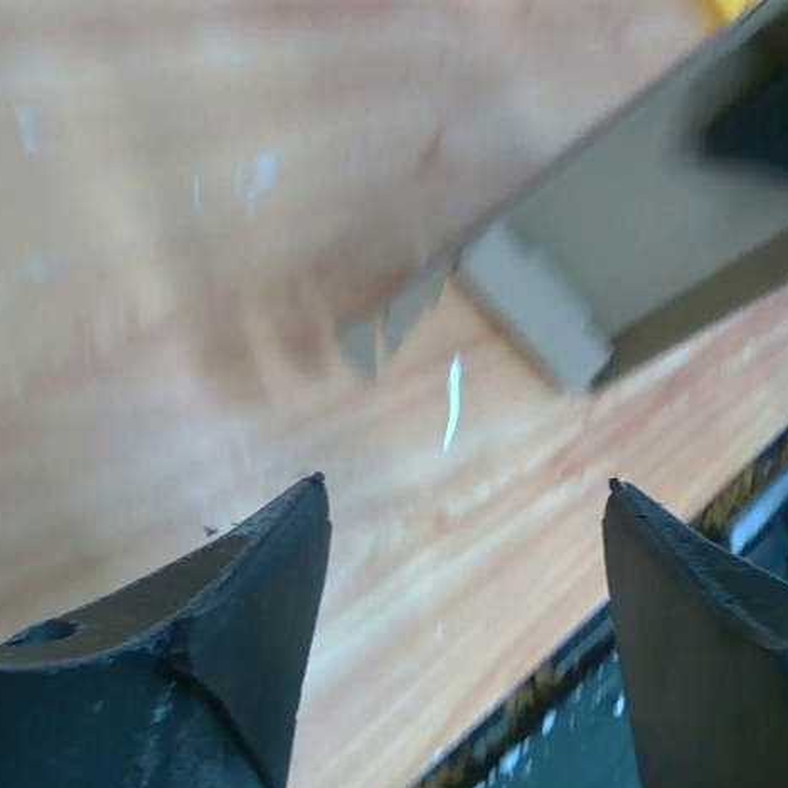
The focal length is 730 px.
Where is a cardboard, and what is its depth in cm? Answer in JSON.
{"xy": [650, 234], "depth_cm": 27.6}
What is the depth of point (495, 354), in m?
0.29
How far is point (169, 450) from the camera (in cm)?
21.2
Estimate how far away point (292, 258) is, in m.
0.24
